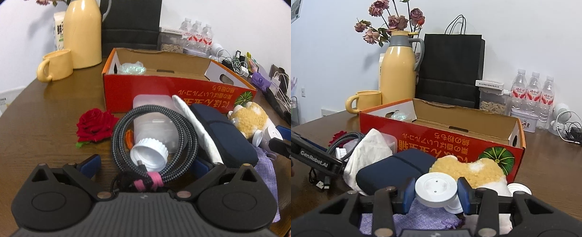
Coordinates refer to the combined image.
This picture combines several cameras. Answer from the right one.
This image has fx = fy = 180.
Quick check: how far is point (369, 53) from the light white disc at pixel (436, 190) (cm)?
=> about 102.1 cm
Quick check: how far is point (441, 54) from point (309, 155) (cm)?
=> about 62.4 cm
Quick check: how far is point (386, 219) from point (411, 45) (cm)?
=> about 66.2 cm
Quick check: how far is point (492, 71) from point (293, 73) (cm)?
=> about 197.9 cm
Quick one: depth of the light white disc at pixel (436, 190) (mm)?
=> about 129 mm
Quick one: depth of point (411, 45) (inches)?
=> about 25.0 in
